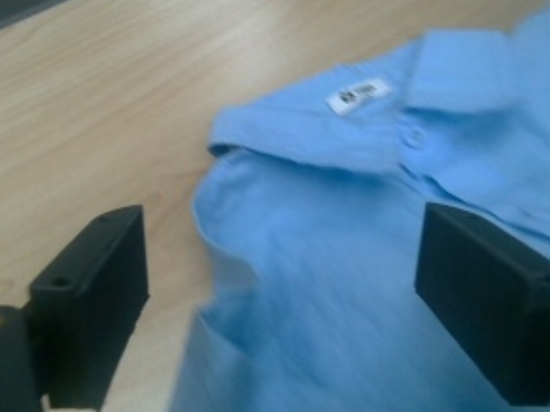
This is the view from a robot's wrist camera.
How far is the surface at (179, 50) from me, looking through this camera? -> Depth: 0.245 m.
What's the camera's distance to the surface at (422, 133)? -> The camera is 0.191 m from the surface at (422, 133).
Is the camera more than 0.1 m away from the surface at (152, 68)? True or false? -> True
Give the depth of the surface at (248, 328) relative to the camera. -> I'd estimate 0.140 m.
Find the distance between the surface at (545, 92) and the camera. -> It's 0.196 m away.
